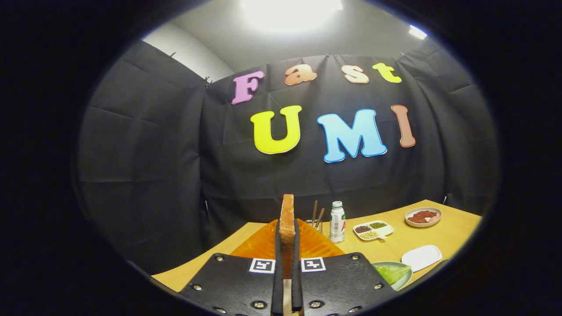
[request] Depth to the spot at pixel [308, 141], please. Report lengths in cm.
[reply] The spot at pixel [308, 141] sits 75.2 cm from the camera.
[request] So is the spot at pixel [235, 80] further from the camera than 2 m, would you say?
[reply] no
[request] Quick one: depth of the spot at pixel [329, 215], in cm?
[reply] Seen from the camera, the spot at pixel [329, 215] lies at a depth of 69.7 cm.
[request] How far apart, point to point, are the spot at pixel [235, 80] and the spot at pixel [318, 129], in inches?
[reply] The estimated distance from the spot at pixel [318, 129] to the spot at pixel [235, 80] is 33.0 in.
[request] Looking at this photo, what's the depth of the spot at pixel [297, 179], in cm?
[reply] In camera coordinates, the spot at pixel [297, 179] has a depth of 74.8 cm.
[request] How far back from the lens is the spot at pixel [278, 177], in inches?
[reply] From the lens, the spot at pixel [278, 177] is about 30.4 in away.
